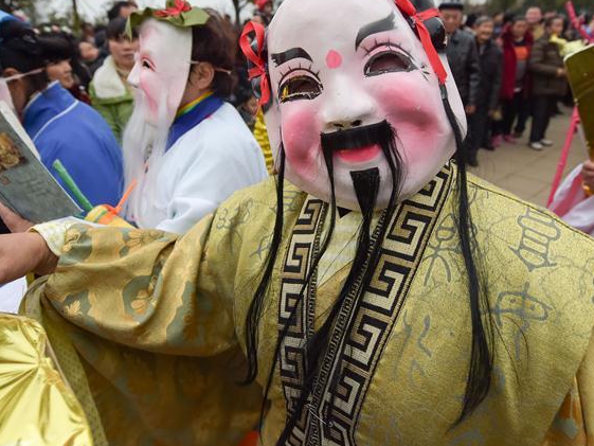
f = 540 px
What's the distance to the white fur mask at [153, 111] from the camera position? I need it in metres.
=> The camera is 1.226 m from the white fur mask at [153, 111].
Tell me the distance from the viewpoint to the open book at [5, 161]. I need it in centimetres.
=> 89.1 cm or so.
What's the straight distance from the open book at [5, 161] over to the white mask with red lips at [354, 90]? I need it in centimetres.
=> Around 62.8 cm.
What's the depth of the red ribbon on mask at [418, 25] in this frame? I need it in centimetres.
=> The depth is 68.2 cm.
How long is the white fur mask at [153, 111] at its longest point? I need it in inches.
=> I'd guess 17.9 in.
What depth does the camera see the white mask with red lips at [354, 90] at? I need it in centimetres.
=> Its depth is about 63.7 cm.
